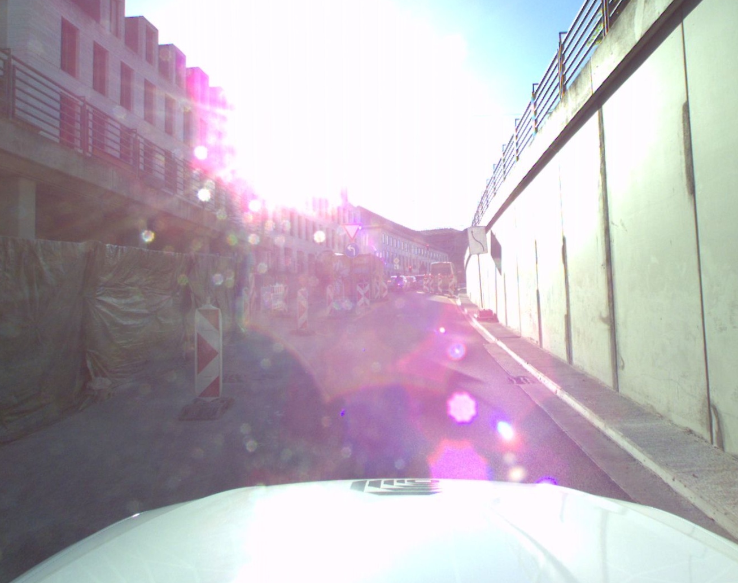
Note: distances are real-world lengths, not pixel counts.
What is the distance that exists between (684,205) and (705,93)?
3.01 feet

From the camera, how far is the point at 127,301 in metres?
8.13

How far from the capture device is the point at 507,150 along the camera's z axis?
13.5 metres

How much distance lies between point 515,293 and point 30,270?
32.3ft

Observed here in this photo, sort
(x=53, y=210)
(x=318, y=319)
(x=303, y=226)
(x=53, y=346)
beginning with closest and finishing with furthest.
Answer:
1. (x=53, y=346)
2. (x=53, y=210)
3. (x=318, y=319)
4. (x=303, y=226)

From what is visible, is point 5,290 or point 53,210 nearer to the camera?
point 5,290

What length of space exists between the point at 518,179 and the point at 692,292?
280 inches

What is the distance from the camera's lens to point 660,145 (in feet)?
16.4

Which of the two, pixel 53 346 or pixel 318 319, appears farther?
pixel 318 319

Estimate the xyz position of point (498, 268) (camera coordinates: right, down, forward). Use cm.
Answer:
(376, -65, 1553)

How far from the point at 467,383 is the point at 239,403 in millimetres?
3091

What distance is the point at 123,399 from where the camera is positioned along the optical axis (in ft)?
23.3

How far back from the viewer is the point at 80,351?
6940 millimetres

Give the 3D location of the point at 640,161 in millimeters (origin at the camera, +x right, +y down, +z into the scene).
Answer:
(2796, -1311, 5452)

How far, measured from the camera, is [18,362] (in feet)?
19.2

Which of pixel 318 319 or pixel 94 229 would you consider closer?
pixel 94 229

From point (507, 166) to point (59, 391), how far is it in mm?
10954

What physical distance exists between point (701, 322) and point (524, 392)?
2825 mm

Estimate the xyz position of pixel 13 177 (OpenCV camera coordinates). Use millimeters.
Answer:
(-5872, -1883, 9264)

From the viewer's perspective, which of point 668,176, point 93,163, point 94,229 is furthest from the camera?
point 94,229

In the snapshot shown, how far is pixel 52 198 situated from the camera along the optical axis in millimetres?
11815

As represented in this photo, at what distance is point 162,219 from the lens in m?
14.2

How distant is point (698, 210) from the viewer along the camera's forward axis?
4.41 metres
